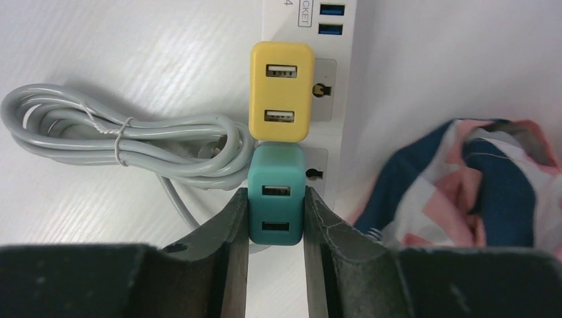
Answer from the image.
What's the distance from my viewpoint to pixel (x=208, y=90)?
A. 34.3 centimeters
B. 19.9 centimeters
B
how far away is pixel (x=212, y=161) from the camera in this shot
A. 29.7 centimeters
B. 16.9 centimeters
B
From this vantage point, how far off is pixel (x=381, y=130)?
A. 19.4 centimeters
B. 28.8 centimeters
A
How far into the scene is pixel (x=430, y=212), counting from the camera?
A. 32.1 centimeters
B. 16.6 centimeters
B
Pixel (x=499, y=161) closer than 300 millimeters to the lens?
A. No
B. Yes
B
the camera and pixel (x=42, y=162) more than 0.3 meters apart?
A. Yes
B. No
B
